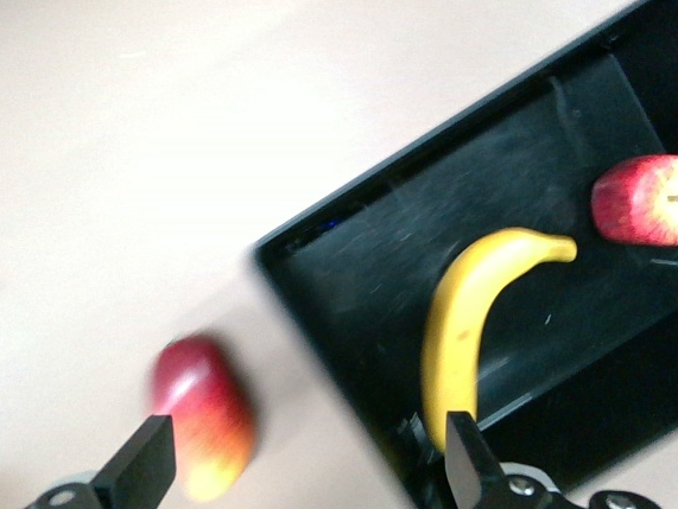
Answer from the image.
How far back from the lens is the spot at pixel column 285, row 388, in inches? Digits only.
15.1
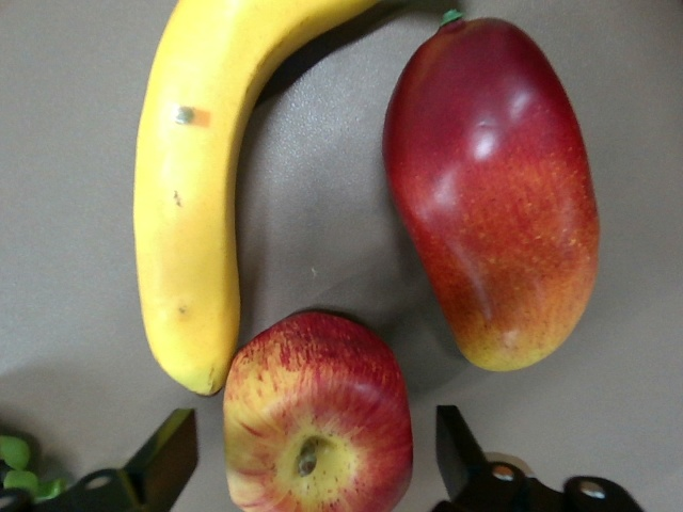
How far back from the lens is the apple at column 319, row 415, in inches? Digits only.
5.1
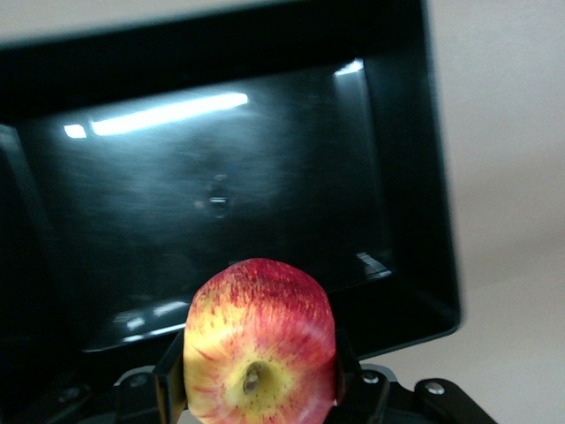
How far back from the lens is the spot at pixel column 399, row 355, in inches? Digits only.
14.2
